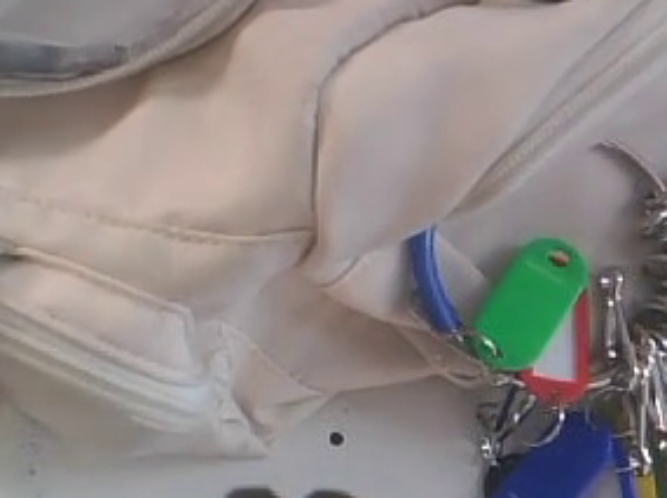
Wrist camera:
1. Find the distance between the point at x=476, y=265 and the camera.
About 36.1 cm.
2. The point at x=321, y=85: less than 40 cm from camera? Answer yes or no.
Yes.
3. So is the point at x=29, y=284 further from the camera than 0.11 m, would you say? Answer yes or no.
Yes.
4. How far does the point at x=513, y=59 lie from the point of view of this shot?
About 23.5 cm.
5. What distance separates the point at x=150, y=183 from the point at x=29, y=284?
About 3.4 cm.
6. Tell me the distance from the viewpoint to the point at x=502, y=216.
About 36.4 cm.
